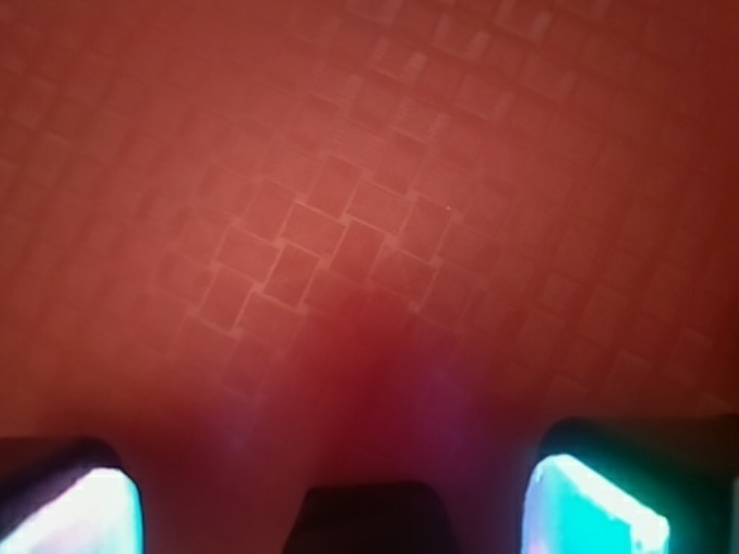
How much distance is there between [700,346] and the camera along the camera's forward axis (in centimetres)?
9.1

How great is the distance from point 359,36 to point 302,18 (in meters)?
0.01

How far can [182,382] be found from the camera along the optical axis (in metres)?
0.08

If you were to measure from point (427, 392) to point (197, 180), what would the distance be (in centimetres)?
5.5

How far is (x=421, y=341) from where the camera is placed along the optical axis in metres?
0.09

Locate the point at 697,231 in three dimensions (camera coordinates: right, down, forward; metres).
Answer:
(0.059, -0.008, 0.092)

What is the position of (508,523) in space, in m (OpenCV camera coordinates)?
(0.024, 0.043, 0.086)

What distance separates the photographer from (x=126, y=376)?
3.24 inches

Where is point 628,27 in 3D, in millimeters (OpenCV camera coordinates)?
(48, -46, 93)

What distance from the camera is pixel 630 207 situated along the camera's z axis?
91 mm

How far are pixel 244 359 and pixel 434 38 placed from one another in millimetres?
66

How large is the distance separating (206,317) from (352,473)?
3.7cm

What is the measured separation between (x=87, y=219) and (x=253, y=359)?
0.04m

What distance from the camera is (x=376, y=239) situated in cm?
8.7

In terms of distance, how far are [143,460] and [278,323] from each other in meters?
0.03

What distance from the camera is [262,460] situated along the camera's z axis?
0.274ft

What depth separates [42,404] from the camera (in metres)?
0.08

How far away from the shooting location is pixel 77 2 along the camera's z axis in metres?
0.09
